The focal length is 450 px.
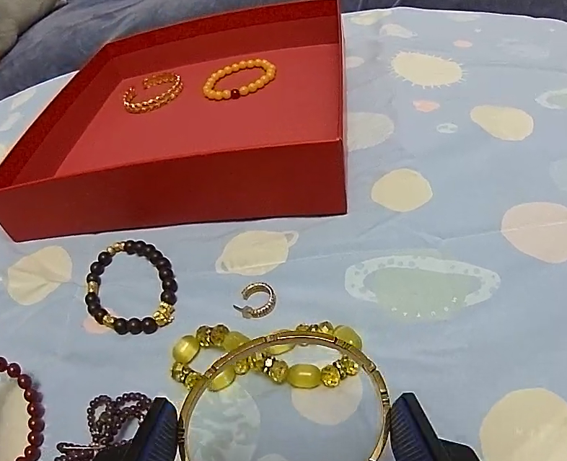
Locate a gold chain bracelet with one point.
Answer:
(155,91)

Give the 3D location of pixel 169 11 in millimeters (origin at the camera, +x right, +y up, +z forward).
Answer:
(-232, 465, 835)

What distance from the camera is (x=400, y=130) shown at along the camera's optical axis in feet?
0.935

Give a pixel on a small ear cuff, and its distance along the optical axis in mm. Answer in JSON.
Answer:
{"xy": [258, 301], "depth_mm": 211}

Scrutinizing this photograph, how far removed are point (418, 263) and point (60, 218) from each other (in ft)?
0.705

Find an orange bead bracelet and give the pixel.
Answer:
(242, 81)

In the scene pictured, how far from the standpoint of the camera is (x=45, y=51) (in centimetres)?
88.2

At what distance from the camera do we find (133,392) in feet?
0.617

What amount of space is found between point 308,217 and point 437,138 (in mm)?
105

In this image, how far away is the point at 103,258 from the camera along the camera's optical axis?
24.8 cm

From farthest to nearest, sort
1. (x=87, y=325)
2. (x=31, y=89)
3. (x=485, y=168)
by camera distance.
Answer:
(x=31, y=89)
(x=485, y=168)
(x=87, y=325)

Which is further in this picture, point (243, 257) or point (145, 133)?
point (145, 133)

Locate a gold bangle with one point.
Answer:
(282, 431)

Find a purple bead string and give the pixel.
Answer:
[109, 423]

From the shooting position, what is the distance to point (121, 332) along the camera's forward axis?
21.0 cm

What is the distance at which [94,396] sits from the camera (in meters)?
0.189

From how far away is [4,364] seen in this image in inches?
8.09

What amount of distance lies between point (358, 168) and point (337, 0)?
19.6 centimetres

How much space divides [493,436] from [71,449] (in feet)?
0.586

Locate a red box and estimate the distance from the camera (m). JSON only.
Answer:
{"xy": [165, 194], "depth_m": 0.240}

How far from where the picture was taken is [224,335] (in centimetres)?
19.2

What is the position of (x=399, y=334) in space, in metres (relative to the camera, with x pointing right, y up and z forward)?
(0.050, -0.044, 0.184)

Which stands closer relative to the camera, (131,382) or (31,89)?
(131,382)
